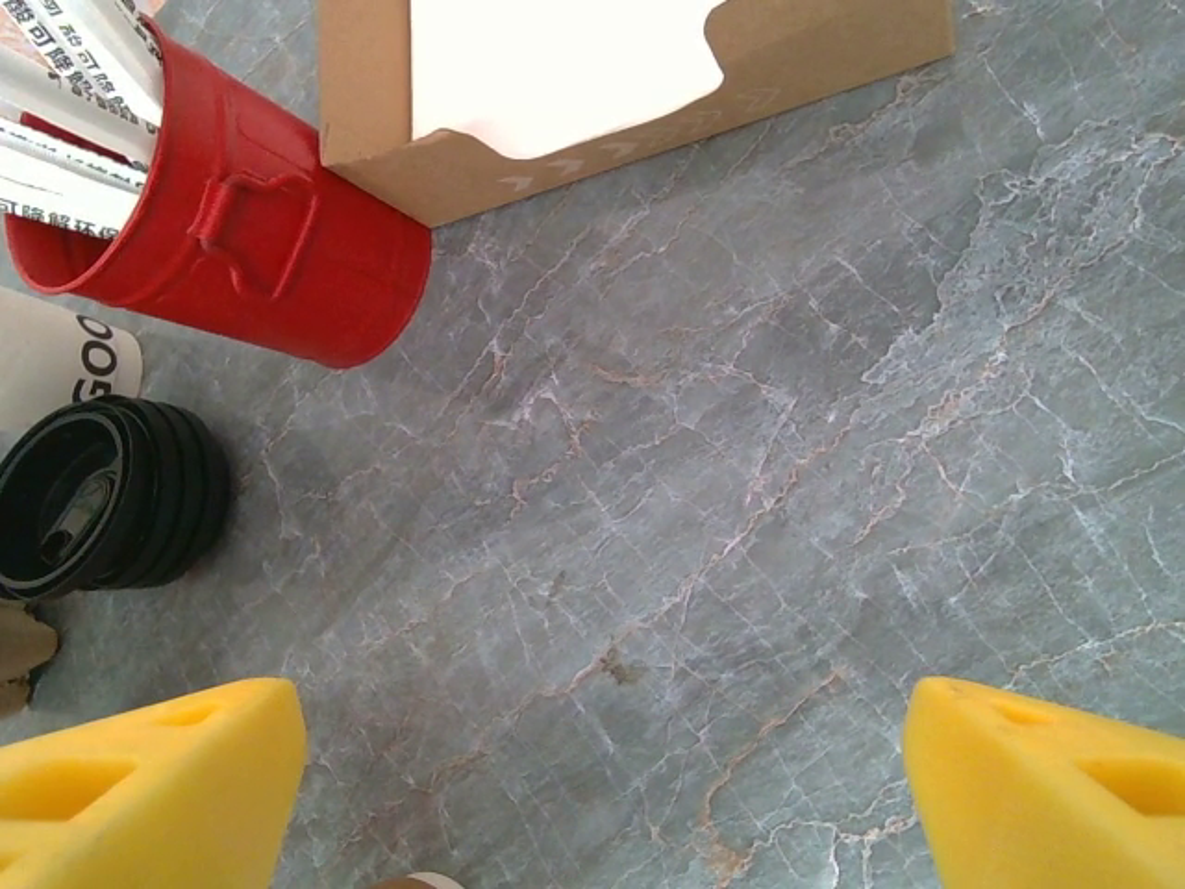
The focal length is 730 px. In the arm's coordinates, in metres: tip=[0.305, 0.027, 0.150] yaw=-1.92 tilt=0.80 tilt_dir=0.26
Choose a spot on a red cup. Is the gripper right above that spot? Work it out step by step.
Red cup: at (249, 245)
Going straight down, the gripper lands at: (840, 629)
Offset right in the image ≈ -0.161 m
Offset up in the image ≈ 0.122 m
Image right, in the arm's axes = (cos(yaw), sin(yaw)) = (cos(-1.92), sin(-1.92)) = (-0.342, -0.940)
Image up, in the arm's axes = (-sin(yaw), cos(yaw)) = (0.940, -0.342)
Move = offset right * image right + offset up * image up = -0.161 * (-0.342, -0.940) + 0.122 * (0.940, -0.342) = (0.170, 0.110) m
Target = tip + move = (0.305, 0.027) + (0.170, 0.110) = (0.475, 0.137) m
Length of the move = sqrt(0.170^2 + 0.110^2) = 0.202 m
Lined up (within 0.02 m)? 0.202 >= 0.02, so no
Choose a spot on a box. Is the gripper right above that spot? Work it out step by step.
Box: at (787, 54)
Going straight down, the gripper lands at: (840, 629)
Offset right in the image ≈ 0.003 m
Offset up in the image ≈ 0.165 m
Image right, in the arm's axes = (cos(yaw), sin(yaw)) = (cos(-1.92), sin(-1.92)) = (-0.342, -0.940)
Image up, in the arm's axes = (-sin(yaw), cos(yaw)) = (0.940, -0.342)
Move = offset right * image right + offset up * image up = 0.003 * (-0.342, -0.940) + 0.165 * (0.940, -0.342) = (0.154, -0.059) m
Target = tip + move = (0.305, 0.027) + (0.154, -0.059) = (0.459, -0.032) m
Length of the move = sqrt(0.154^2 + (-0.059)^2) = 0.165 m
Lined up (within 0.02 m)? 0.165 >= 0.02, so no
